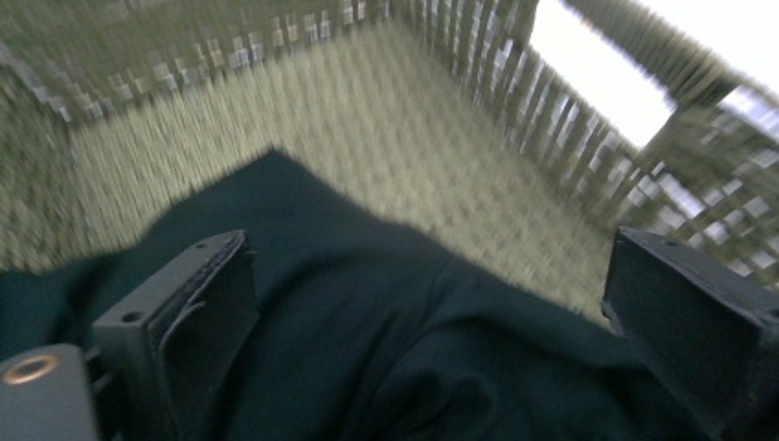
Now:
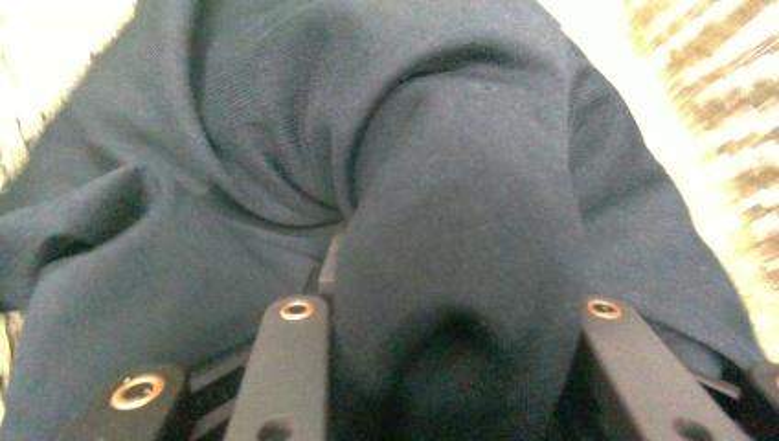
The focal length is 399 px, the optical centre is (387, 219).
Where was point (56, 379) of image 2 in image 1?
out of view
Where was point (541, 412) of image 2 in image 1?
out of view
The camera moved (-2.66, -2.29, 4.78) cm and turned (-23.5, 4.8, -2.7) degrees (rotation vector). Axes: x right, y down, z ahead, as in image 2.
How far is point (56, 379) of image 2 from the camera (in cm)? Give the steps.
Same point in image 1: out of view, so can't triangulate
Estimated depth: about 8.6 cm
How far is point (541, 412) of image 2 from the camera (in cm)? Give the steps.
Same point in image 1: out of view, so can't triangulate
Estimated depth: about 6.5 cm
